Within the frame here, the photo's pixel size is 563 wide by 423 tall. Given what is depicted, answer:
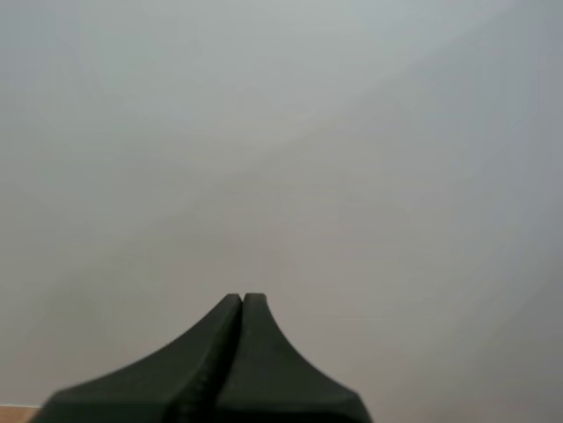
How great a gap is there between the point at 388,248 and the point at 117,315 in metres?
0.28

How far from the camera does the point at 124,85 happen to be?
28.2 centimetres

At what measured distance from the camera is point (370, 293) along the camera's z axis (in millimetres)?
349

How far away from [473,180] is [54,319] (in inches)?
17.17

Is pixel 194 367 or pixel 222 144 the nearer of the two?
pixel 194 367

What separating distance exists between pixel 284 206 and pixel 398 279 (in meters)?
0.14

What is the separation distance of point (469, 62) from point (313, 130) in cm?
14.4

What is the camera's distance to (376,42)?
280 mm

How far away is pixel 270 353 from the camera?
2.86 inches

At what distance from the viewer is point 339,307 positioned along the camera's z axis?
0.35m

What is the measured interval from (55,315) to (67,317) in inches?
0.44

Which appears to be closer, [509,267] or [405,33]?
[405,33]

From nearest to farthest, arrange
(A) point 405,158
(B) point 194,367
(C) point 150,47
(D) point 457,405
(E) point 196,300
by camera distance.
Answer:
(B) point 194,367 < (C) point 150,47 < (A) point 405,158 < (E) point 196,300 < (D) point 457,405

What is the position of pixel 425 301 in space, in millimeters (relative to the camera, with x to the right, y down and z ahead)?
(148, 91, 355)

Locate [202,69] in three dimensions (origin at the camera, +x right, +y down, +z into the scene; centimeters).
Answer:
(-6.7, -12.0, 28.0)

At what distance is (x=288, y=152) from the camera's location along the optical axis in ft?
0.99

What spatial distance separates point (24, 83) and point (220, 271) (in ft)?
0.75

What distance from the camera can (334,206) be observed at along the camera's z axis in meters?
0.32

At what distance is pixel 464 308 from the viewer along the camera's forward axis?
36.0cm

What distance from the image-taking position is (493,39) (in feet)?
0.93

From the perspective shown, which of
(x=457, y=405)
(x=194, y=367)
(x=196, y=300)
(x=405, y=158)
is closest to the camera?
(x=194, y=367)

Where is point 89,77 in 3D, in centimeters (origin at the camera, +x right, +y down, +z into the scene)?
(-16.1, -11.4, 27.9)

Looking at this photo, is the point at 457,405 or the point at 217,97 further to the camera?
the point at 457,405
